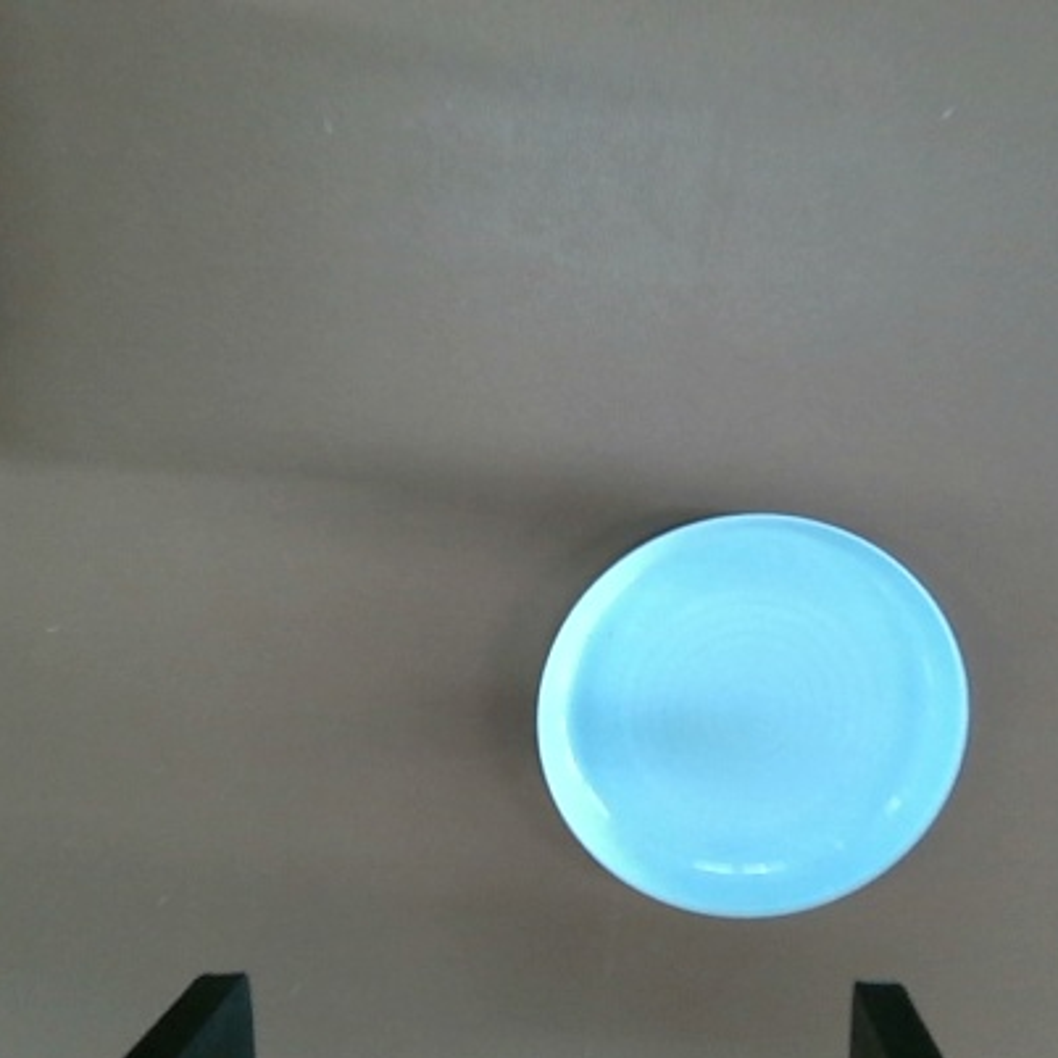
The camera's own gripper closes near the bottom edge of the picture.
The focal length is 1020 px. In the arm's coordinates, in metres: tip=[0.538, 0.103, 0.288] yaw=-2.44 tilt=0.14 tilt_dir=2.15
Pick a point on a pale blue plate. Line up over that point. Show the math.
Pale blue plate: pixel (756, 698)
Going straight down, the gripper lands at: (609, 609)
Error right in the image: about 0.064 m
Error up in the image: about -0.044 m
Image right, in the arm's axes = (cos(yaw), sin(yaw)) = (cos(-2.44), sin(-2.44)) = (-0.764, -0.645)
Image up, in the arm's axes = (-sin(yaw), cos(yaw)) = (0.645, -0.764)
Move = error right * image right + error up * image up = 0.064 * (-0.764, -0.645) + (-0.044) * (0.645, -0.764) = (-0.077, -0.008) m
New position = tip + move = (0.538, 0.103) + (-0.077, -0.008) = (0.461, 0.095) m
Length of the move = sqrt((-0.077)^2 + (-0.008)^2) = 0.077 m
Lined up already (within 0.02 m)? 0.077 >= 0.02, so no
